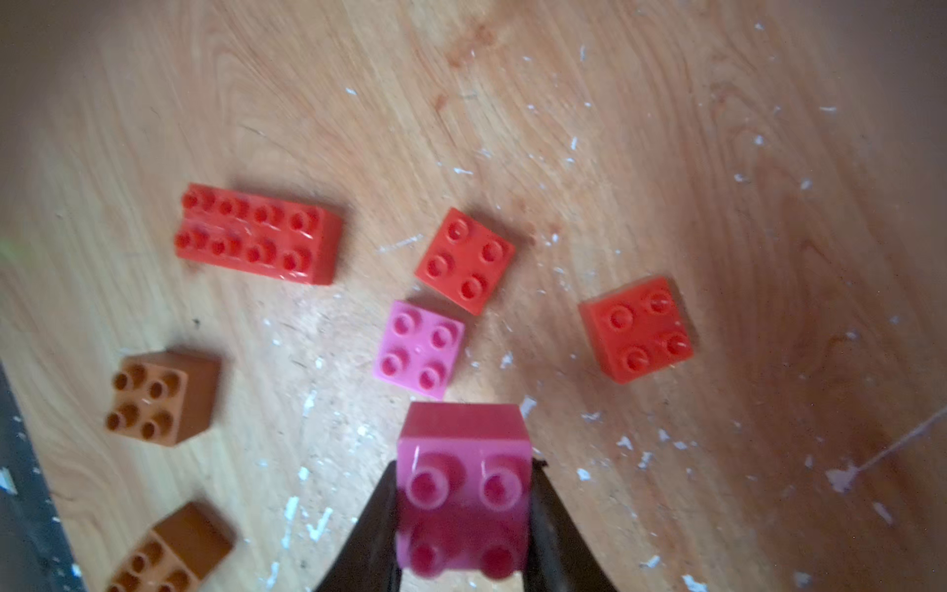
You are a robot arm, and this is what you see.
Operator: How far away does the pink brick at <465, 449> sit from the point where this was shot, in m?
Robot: Maybe 0.077 meters.
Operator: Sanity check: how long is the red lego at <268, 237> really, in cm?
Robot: It comes to about 6.7 centimeters.
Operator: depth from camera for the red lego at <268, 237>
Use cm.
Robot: That's 14.4 centimeters.
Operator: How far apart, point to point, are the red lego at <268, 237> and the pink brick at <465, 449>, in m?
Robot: Approximately 0.122 meters.
